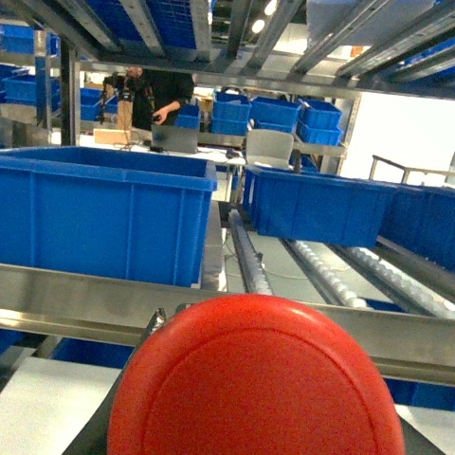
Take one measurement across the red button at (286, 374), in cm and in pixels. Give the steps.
Physical size ≈ 4.6 cm
Edges: (124, 374), (379, 374)
Apparent size = 379 - 124 = 255 px
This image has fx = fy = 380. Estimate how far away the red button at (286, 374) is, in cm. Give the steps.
Distance from the camera = focal length × physical size / apparent size = 380 × 4.6 / 255 = 6.9 cm
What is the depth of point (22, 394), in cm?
53.7
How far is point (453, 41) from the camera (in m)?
0.875
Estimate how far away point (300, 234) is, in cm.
99.4
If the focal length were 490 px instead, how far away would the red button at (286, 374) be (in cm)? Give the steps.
Distance from the camera = focal length × physical size / apparent size = 490 × 4.6 / 255 = 8.8 cm
